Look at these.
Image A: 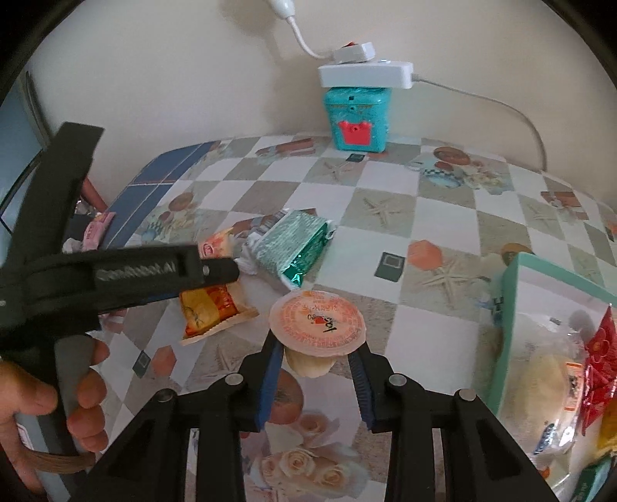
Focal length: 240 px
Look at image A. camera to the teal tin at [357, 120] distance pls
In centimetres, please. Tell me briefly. Around 24.4 centimeters.
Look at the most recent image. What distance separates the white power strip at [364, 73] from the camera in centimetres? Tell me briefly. The camera is 19.7 centimeters from the white power strip at [364, 73].
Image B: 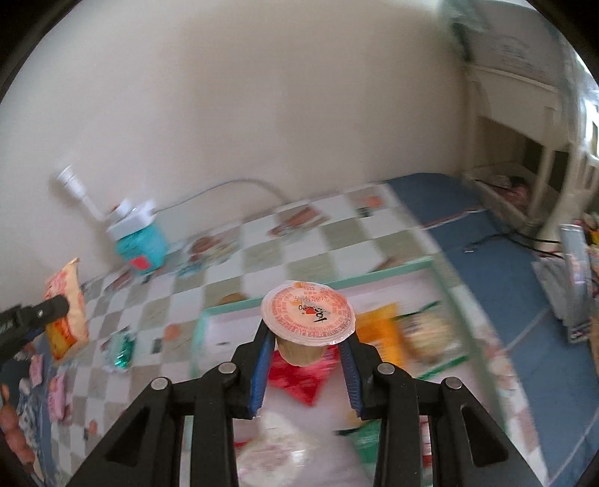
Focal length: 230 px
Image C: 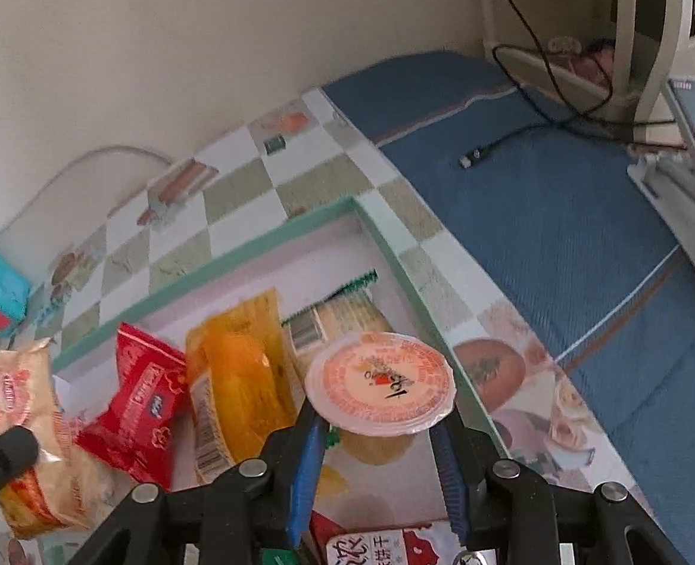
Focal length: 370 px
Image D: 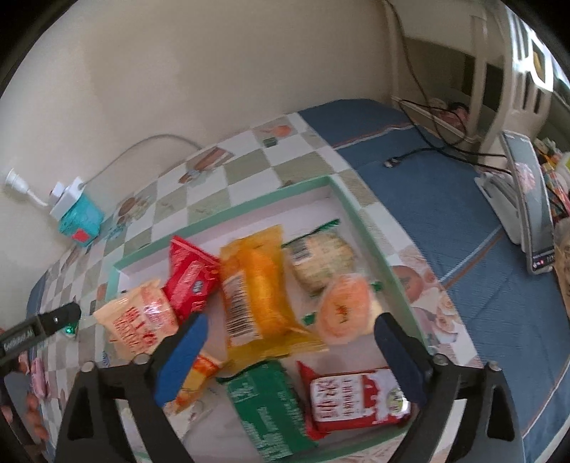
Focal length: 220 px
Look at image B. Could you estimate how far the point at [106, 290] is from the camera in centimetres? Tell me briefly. Approximately 39.1 centimeters.
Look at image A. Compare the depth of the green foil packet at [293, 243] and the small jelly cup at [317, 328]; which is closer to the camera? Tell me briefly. That would be the small jelly cup.
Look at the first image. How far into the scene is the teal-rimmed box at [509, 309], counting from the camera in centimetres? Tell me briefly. The depth is 11.8 centimeters.
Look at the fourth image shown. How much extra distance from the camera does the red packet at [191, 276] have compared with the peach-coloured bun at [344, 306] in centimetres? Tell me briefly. About 4.1 centimeters.
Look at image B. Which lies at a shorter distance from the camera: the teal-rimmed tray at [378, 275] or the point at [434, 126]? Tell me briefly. It looks like the teal-rimmed tray at [378, 275] is nearer.
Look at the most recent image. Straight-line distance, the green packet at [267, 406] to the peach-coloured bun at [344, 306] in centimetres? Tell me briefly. Just about 8.5 centimeters.
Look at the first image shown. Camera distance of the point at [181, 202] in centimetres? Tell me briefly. The point at [181, 202] sits about 30.7 centimeters away.
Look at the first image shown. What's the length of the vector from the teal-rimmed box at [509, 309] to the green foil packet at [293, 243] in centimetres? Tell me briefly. The distance is about 16.6 centimeters.
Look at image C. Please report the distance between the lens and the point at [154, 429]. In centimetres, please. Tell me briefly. About 16.5 centimeters.
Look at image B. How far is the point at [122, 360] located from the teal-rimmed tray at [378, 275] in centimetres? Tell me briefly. It's about 38.2 centimeters.
